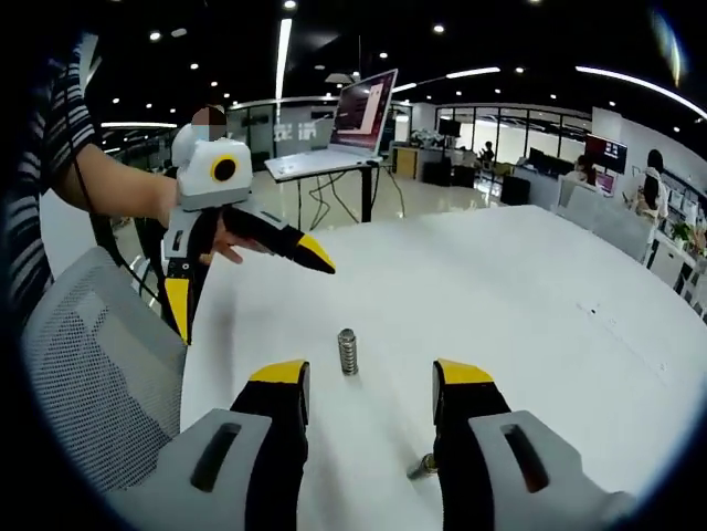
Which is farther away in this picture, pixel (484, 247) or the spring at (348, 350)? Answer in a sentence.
Pixel (484, 247) is the farther one.
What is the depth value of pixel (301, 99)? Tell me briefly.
Roughly 424.4 centimeters.
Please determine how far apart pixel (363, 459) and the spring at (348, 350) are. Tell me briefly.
Estimated: 10.1 centimeters.
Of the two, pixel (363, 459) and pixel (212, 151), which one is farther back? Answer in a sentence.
Pixel (212, 151) is more distant.
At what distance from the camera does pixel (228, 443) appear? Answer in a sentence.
The camera is 4.8 centimeters from pixel (228, 443).
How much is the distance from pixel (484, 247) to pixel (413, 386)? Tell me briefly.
37.4 centimeters
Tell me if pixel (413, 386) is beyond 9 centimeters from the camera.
yes
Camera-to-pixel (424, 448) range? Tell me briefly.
Somewhere near 14.2 centimeters.
